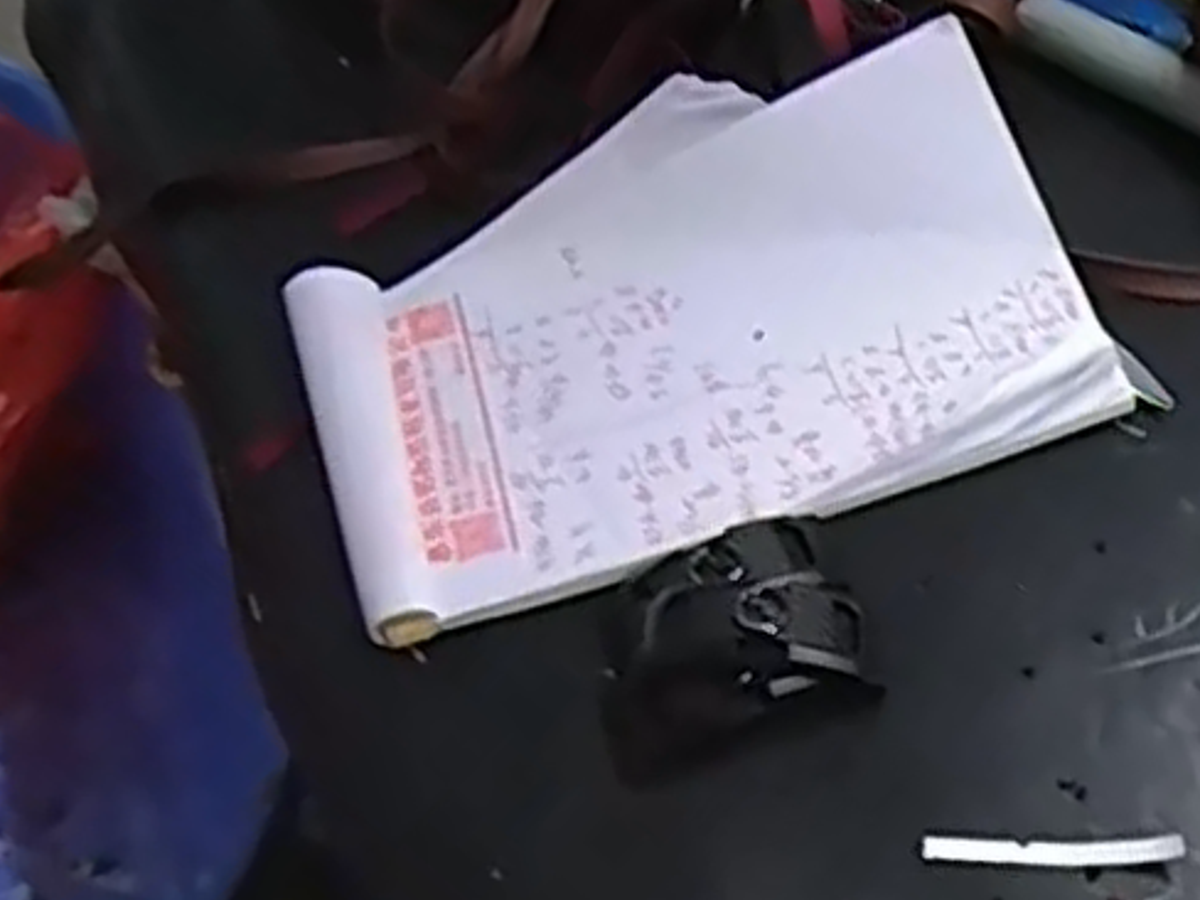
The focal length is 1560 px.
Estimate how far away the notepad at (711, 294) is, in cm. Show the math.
Edges: (319, 443), (1053, 217)
Real size: about 22.0 cm
Size in the image = sqrt((1053 - 319)^2 + (443 - 217)^2) = 768 px
Depth = focal length * real size / size in the image = 1560 * 22.0 / 768 = 44.7 cm
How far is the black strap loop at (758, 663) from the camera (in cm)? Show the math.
Edges: (602, 701), (862, 610)
Real size: about 7.0 cm
Size in the image = sqrt((862 - 602)^2 + (701 - 610)^2) = 275 px
Depth = focal length * real size / size in the image = 1560 * 7.0 / 275 = 39.7 cm
